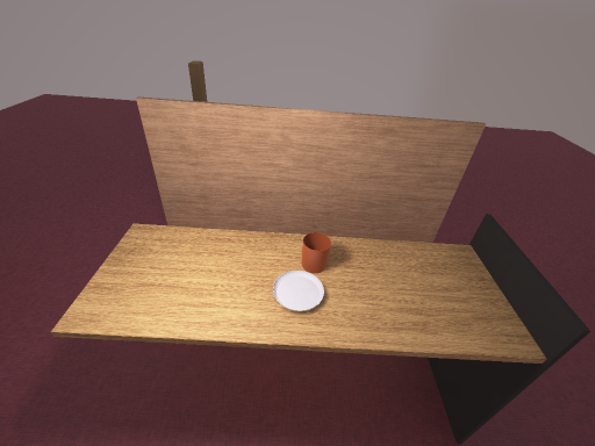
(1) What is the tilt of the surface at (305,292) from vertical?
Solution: 90°
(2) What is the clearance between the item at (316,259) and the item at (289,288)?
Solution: 2.2 cm
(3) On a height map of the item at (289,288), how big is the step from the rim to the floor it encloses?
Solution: 1.9 cm
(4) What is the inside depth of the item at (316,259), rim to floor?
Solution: 12.0 cm
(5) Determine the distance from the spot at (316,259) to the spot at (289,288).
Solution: 14.8 cm
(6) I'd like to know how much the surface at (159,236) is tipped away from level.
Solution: 0°
